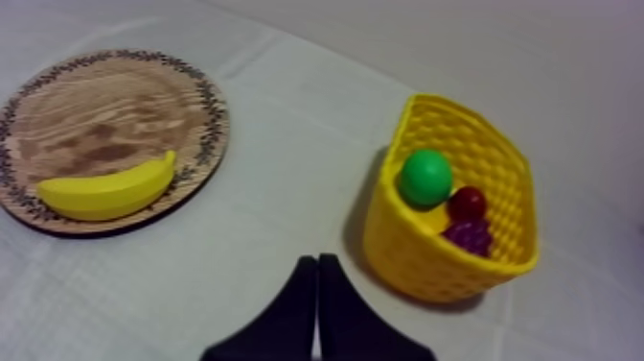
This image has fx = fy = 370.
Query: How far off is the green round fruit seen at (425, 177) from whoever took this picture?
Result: Its depth is about 41 centimeters.
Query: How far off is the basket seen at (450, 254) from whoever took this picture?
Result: Its depth is about 27 centimeters.
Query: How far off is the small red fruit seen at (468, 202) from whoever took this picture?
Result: Its depth is about 41 centimeters.
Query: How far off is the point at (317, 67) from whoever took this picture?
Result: Its depth is about 57 centimeters.
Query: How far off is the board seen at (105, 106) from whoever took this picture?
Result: Its depth is about 38 centimeters.
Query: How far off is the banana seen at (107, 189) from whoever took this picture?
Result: Its depth is about 27 centimeters.
